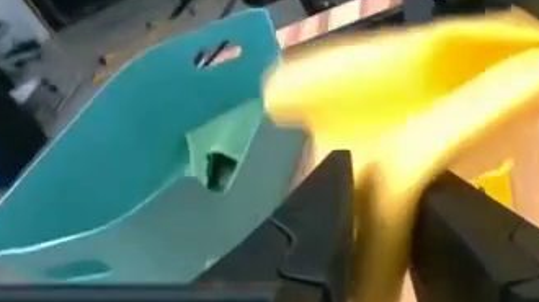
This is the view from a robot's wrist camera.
### A person stands in front of the camera, facing it. Which of their hands, left or right, is nearer to the teal bin located at column 149, row 209?
[A] left [B] right
B

### If the two vertical halves of the frame changed places, would the part of the teal bin located at column 149, row 209 be found to the right of the centre line?
[A] no [B] yes
B

